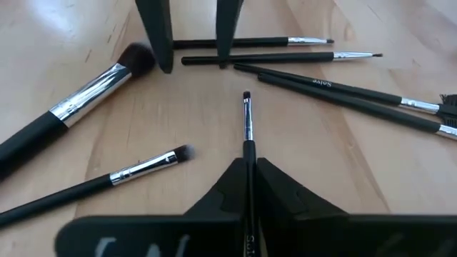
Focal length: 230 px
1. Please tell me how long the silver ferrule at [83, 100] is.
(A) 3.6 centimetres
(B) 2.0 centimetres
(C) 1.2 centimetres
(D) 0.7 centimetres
(A) 3.6 centimetres
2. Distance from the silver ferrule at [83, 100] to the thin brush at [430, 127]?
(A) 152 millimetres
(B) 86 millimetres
(A) 152 millimetres
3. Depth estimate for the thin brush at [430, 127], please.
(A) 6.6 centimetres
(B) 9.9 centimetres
(B) 9.9 centimetres
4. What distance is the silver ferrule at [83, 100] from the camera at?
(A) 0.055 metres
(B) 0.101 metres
(B) 0.101 metres
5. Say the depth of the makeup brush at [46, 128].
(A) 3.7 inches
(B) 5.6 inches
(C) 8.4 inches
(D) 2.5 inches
(A) 3.7 inches
